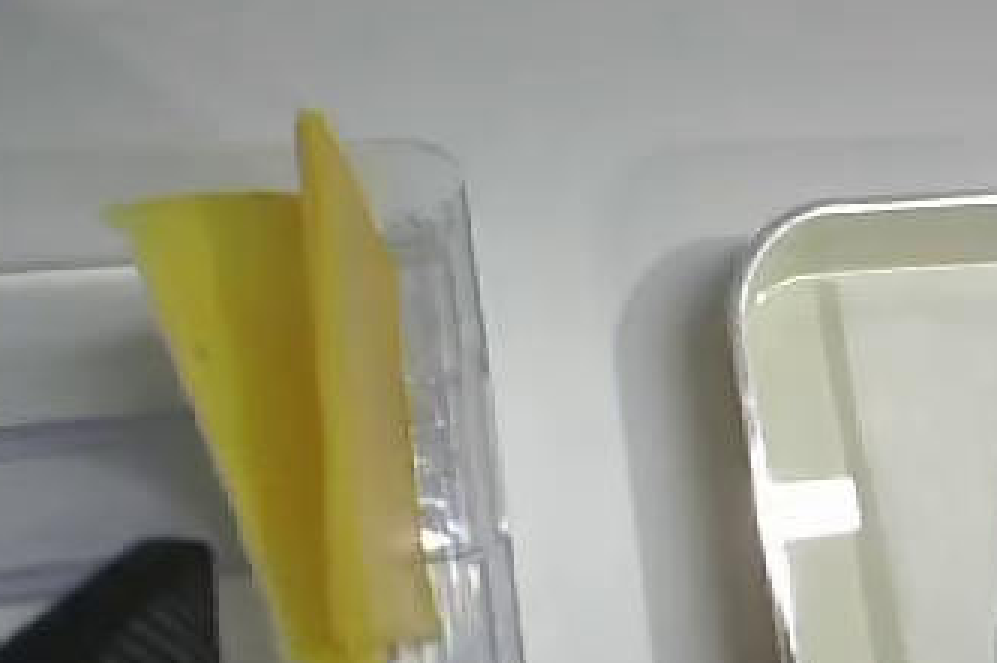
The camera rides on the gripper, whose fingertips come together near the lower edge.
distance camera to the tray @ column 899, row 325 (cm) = 34.2
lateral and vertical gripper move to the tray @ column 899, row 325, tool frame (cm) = 6.9 to the right, 6.0 down
